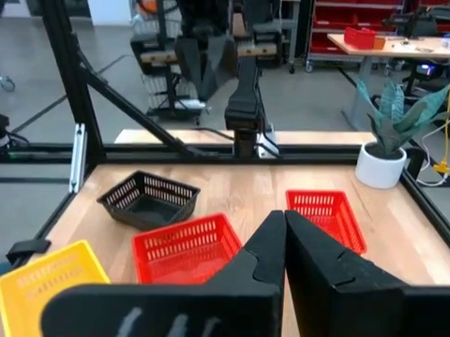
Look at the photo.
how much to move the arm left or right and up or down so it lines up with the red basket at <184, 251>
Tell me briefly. 4.8 inches left and 9.7 inches down, then it's aligned.
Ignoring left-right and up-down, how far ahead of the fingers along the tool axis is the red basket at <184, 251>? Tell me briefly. 12.9 inches or so.
